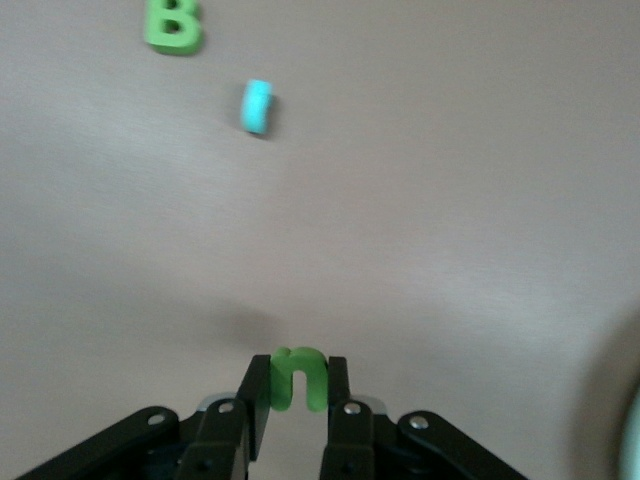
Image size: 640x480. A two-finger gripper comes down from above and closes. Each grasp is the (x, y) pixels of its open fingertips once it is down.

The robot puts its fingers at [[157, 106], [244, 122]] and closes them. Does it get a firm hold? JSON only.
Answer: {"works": false, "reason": "finger_hits_object"}

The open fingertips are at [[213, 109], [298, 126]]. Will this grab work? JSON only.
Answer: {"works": true}

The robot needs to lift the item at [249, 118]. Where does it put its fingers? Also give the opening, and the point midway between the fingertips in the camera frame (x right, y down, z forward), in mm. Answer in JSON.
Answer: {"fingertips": [[226, 102], [288, 117]], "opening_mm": 32, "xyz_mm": [-33, -68, 197]}

